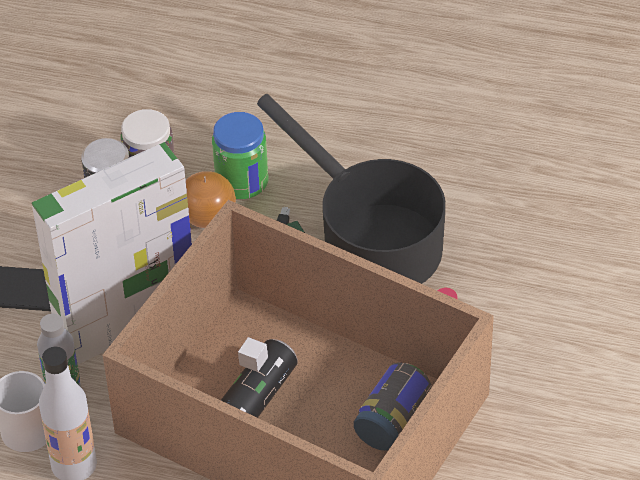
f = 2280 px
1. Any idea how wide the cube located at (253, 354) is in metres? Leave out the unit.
0.04
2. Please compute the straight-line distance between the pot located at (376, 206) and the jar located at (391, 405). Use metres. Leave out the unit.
0.40
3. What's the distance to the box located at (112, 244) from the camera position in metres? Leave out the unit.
2.96
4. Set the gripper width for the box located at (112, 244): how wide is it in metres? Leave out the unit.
0.21
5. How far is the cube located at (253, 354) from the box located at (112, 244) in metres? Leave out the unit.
0.23
